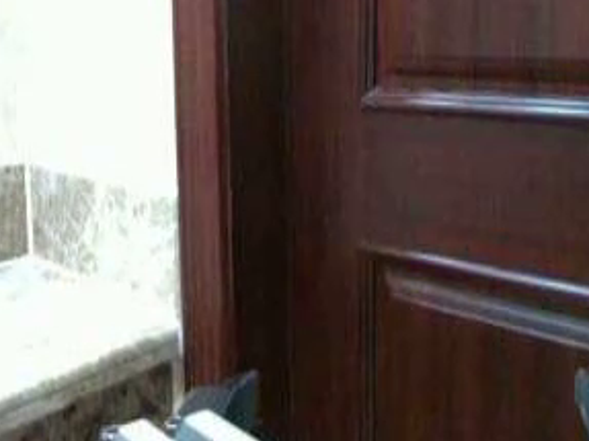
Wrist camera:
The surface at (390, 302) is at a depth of 802mm.
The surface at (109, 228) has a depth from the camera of 970mm.
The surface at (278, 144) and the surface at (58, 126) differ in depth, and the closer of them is the surface at (278, 144).
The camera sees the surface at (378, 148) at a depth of 789mm.
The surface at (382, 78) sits 778mm from the camera.
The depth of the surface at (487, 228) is 706mm.
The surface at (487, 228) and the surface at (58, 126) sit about 674mm from each other.
